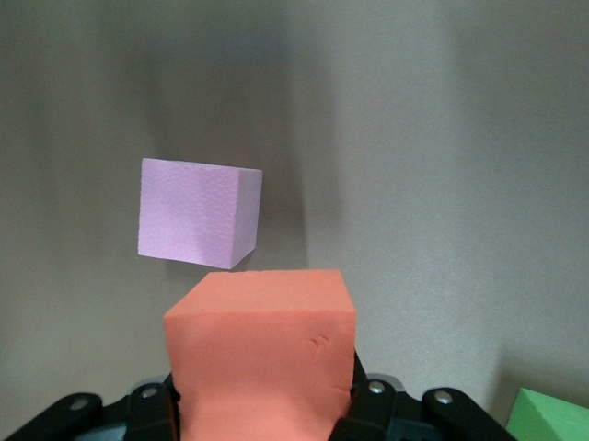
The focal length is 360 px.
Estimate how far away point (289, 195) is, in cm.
26.2
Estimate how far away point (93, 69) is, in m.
0.269
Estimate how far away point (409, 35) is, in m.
0.235
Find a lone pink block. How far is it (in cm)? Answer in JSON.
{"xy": [198, 211], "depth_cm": 20.7}
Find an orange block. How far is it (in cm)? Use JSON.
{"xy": [262, 349], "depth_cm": 11.3}
